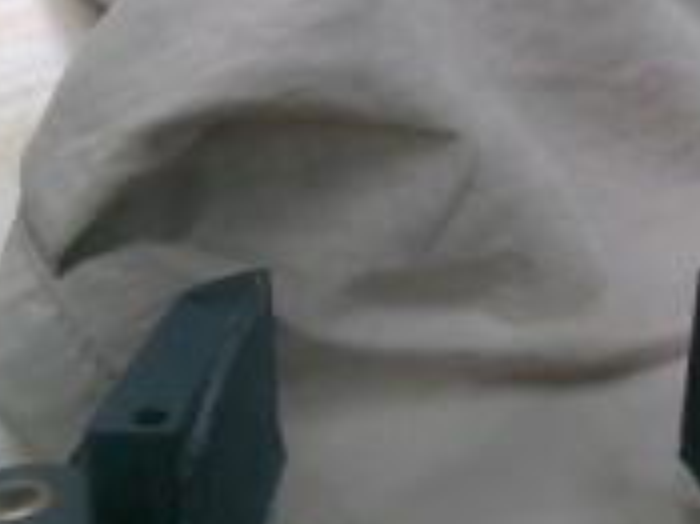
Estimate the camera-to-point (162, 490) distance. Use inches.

2.6 inches

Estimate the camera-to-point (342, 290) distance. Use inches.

4.1 inches

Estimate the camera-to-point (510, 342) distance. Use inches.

4.3 inches

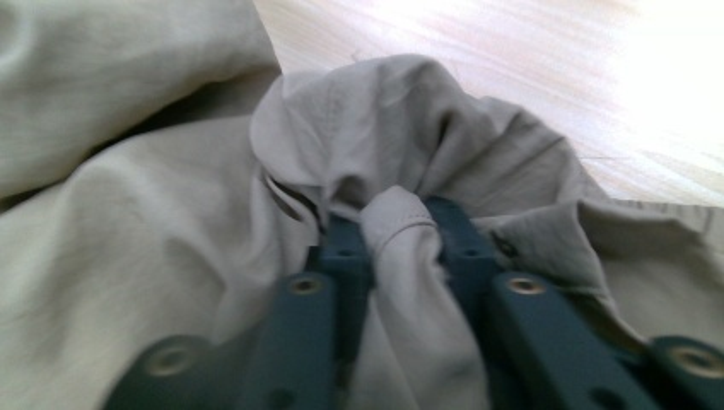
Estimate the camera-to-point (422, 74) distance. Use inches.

3.7 inches

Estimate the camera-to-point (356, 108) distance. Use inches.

3.7 inches

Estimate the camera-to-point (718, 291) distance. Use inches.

3.9 inches

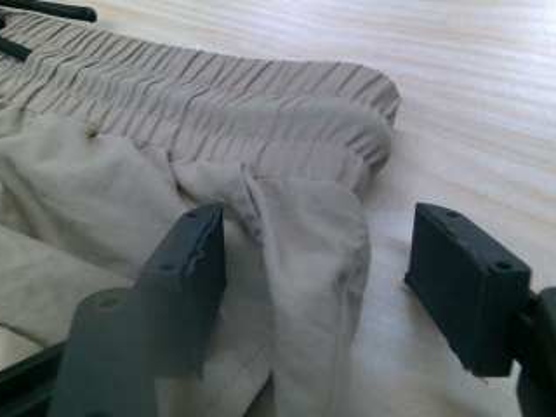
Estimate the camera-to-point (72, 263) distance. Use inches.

4.2 inches

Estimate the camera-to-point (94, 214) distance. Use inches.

4.8 inches

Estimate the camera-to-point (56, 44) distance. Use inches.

7.7 inches

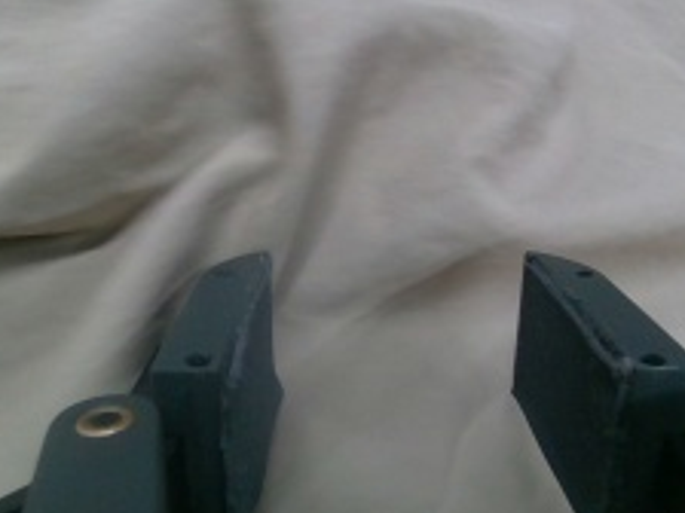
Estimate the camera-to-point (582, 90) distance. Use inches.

6.6 inches

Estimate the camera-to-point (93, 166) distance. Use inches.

4.1 inches

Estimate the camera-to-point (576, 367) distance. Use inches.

3.1 inches

